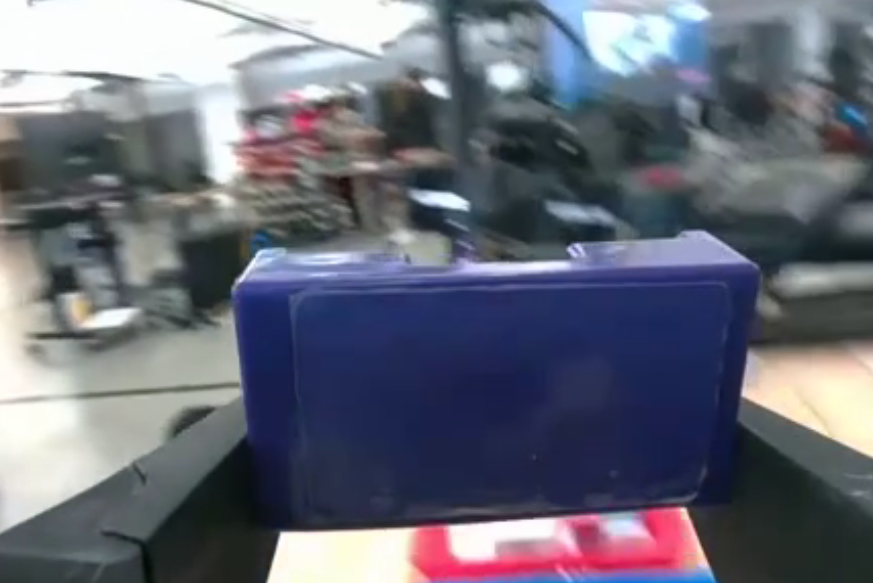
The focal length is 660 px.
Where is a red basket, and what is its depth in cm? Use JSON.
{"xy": [593, 551], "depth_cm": 36.8}
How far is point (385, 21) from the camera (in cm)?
479.4
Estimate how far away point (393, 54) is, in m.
4.880
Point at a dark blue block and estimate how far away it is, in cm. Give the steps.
Position in the image: (471, 391)
Endpoints: (246, 395), (742, 368)
Size in pixels = sqrt((742 - 246)**2 + (395 - 368)**2) = 497 px
Real size ~ 6.4 cm
Distance = focal length * real size / size in pixels = 660 * 6.4 / 497 = 8.5 cm
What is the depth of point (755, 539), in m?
0.082
